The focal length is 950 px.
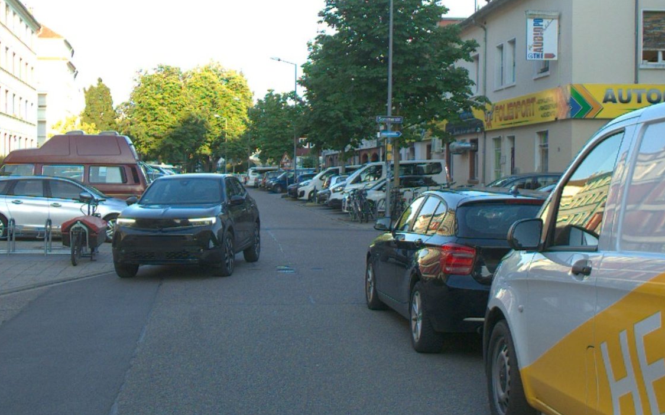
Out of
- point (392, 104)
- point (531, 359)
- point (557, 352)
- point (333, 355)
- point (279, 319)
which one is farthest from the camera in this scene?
point (392, 104)

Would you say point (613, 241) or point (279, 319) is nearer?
point (613, 241)

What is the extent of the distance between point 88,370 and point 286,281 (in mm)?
6485

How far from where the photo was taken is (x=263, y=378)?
24.3 ft

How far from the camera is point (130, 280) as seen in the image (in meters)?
14.2

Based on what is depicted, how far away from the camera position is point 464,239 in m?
8.04

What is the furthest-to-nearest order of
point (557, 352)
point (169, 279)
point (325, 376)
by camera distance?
point (169, 279)
point (325, 376)
point (557, 352)

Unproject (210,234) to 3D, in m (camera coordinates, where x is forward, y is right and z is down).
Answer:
(14.18, -1.82, 0.38)

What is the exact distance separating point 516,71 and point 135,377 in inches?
1232

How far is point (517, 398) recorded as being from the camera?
591 cm

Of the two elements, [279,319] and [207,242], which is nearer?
[279,319]

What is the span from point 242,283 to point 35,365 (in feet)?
18.7

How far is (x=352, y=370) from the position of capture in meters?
7.75

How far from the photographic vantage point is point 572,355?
195 inches

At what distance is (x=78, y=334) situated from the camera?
371 inches

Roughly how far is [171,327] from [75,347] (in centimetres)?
124

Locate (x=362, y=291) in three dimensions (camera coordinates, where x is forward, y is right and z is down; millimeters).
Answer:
(12763, 384, 1061)

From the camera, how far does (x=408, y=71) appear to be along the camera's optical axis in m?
32.4

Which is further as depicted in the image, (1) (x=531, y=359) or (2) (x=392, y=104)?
(2) (x=392, y=104)

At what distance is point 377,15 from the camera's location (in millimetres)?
32340

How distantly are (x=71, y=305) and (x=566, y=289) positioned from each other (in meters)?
7.98

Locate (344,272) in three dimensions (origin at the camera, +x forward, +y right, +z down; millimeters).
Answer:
(15143, 185, 979)

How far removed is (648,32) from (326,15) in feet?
34.7
